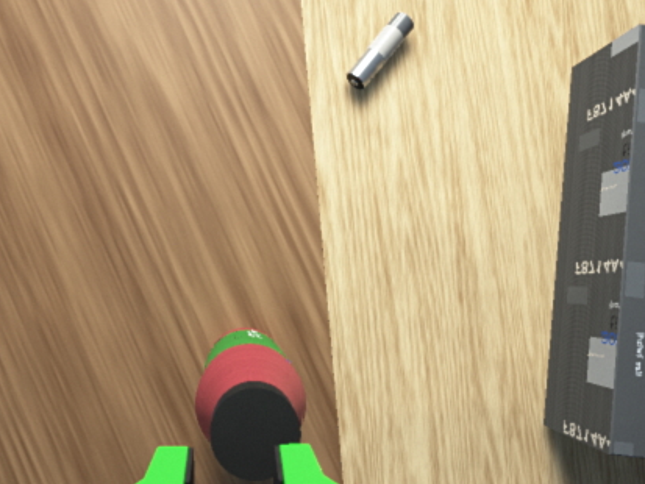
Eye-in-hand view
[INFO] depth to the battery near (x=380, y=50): 13 inches
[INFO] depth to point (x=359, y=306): 13 inches
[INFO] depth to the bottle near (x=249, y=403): 7 inches
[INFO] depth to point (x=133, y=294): 12 inches
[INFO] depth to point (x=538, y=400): 13 inches
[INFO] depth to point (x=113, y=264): 12 inches
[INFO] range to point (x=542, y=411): 13 inches
